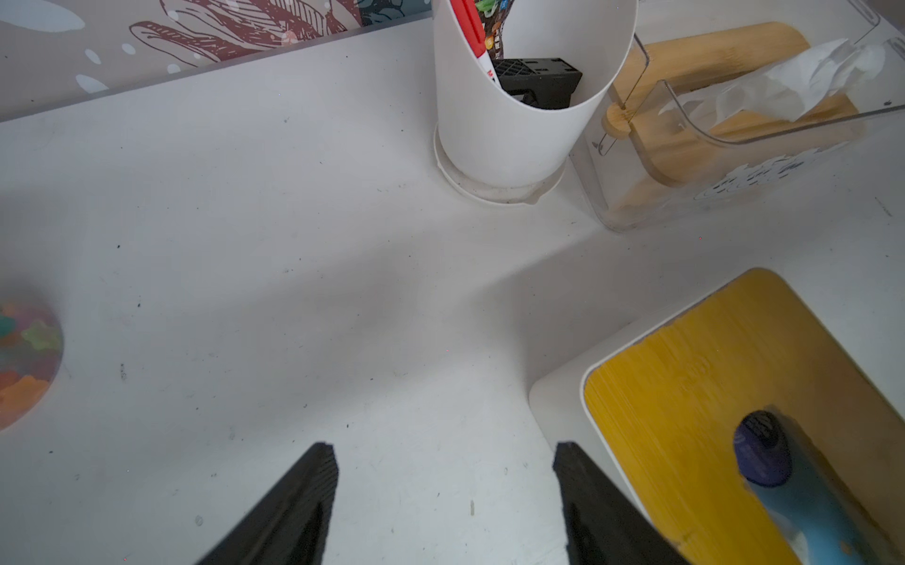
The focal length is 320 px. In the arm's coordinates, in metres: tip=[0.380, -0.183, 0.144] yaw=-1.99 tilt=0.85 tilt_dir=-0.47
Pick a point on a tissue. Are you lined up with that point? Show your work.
Tissue: pixel (784, 89)
Spot straight below the gripper: (436, 431)
Offset right in the image ~ 0.175 m
Offset up in the image ~ 0.156 m
Image right, in the arm's axes = (cos(yaw), sin(yaw)) = (cos(-1.99), sin(-1.99)) = (-0.407, -0.913)
Image up, in the arm's axes = (-sin(yaw), cos(yaw)) = (0.913, -0.407)
Move = offset right * image right + offset up * image up = 0.175 * (-0.407, -0.913) + 0.156 * (0.913, -0.407) = (0.071, -0.223) m
New position = tip + move = (0.380, -0.183) + (0.071, -0.223) = (0.451, -0.406) m
Length of the move = sqrt(0.071**2 + (-0.223)**2) = 0.234 m
Lined up (within 0.02 m)? 0.234 >= 0.02, so no
